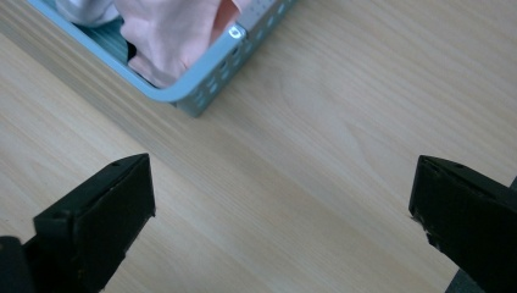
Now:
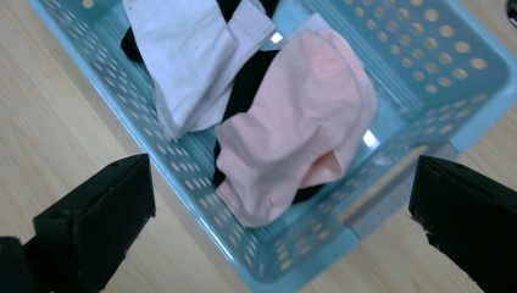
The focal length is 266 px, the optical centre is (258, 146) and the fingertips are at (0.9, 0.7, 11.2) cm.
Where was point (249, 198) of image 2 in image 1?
[156, 53]
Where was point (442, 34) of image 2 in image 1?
out of view
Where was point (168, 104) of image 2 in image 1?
out of view
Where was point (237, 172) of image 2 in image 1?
[138, 31]
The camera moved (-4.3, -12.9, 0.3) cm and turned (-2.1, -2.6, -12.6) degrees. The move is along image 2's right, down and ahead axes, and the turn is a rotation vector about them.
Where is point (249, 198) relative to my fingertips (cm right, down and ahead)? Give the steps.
Same point in image 1: (156, 53)
Lens distortion: small
With the camera's turn undone = (156, 53) rotated by (2.1, 2.6, 12.6) degrees = (192, 25)
Disparity in y = 25 − 198 = -173 px
Pixels from centre = 25 − 146 = -121 px
Depth = (focal length × move down − pixels from centre × move ahead) / disparity = (266 × (-12.9) − (-121) × 0.3) / (-173) = (-3431.4 − (-36.3)) / (-173) = -3395.1 / (-173) = 19.6 cm
Right of the camera = (x − centre x) × depth / focal length = (249 − 258) × 19.6 / 266 = -0.7 cm
Down from the camera = (y − centre y) × depth / focal length = (198 − 146) × 19.6 / 266 = 3.8 cm
From the fingertips = (right, down, depth) − fingertips = (-0.7, 3.8, 19.6) − (0.9, 0.7, 11.2) = (-1.6, 3.1, 8.4) cm
Is that point where the fingertips would close? no
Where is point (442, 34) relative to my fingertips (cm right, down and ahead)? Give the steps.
Same point in image 1: out of view, so can't triangulate
Estimated depth ≈ 18.2 cm
Right of the camera = (x − centre x) × depth / focal length = (442 − 258) × 18.2 / 266 = 12.6 cm
Down from the camera = (y − centre y) × depth / focal length = (34 − 146) × 18.2 / 266 = -7.7 cm
From the fingertips = (right, down, depth) − fingertips = (12.6, -7.7, 18.2) − (0.9, 0.7, 11.2) = (11.7, -8.4, 7.0) cm
Is that point where the fingertips would close? no
